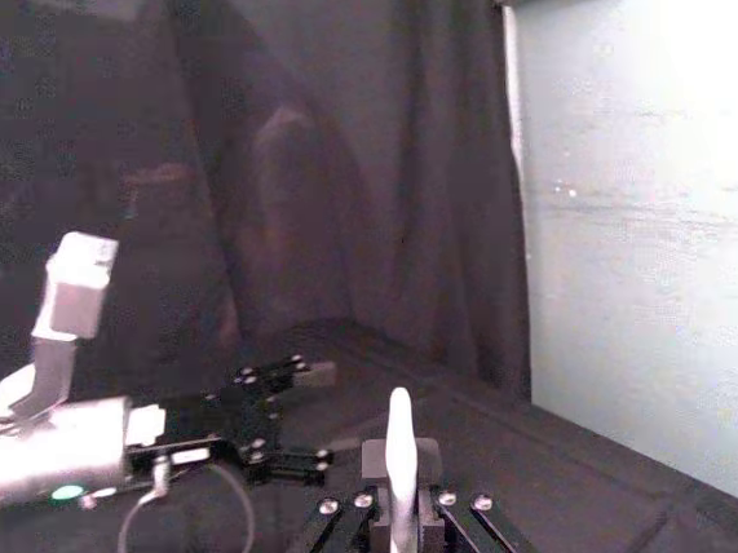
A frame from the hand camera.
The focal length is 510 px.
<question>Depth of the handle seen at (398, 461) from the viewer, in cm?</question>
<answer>Roughly 14.2 cm.</answer>
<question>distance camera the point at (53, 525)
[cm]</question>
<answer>Roughly 45.4 cm.</answer>
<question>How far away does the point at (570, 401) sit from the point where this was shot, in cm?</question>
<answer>Roughly 90.0 cm.</answer>
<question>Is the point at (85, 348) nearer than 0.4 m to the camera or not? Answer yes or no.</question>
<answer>No.</answer>
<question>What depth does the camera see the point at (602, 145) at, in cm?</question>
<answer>Roughly 73.4 cm.</answer>
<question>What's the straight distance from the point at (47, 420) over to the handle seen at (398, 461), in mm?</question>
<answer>Roughly 276 mm.</answer>
